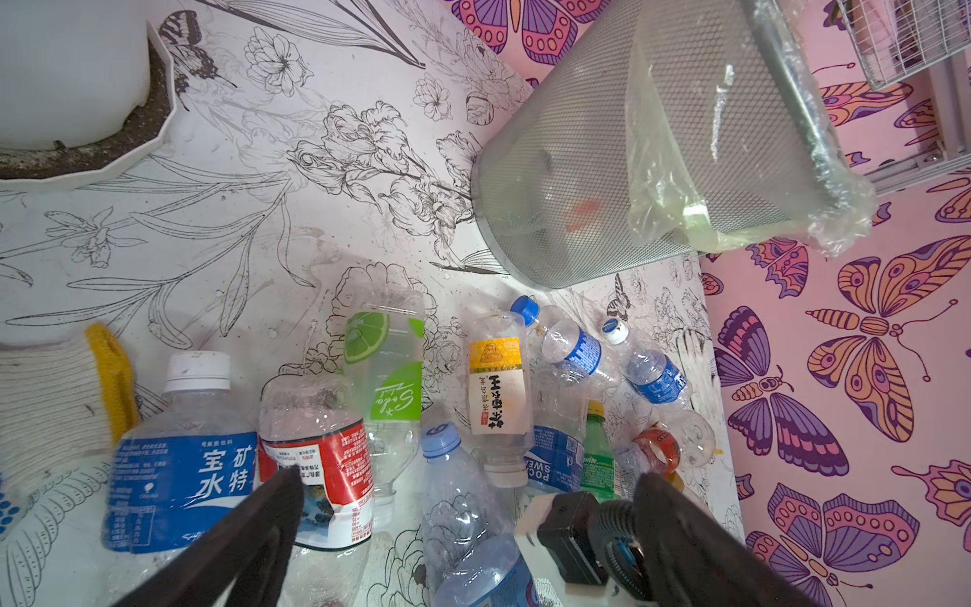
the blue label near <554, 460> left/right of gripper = Right.
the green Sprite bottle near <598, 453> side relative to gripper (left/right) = Right.
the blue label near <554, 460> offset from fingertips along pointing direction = 15.9 centimeters.
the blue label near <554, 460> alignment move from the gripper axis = 8.0 centimeters to the right and 18.6 centimeters down.
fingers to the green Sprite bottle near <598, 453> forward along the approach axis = 19.5 centimeters.
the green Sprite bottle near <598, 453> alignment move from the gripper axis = 14.0 centimeters to the right and 22.0 centimeters down.
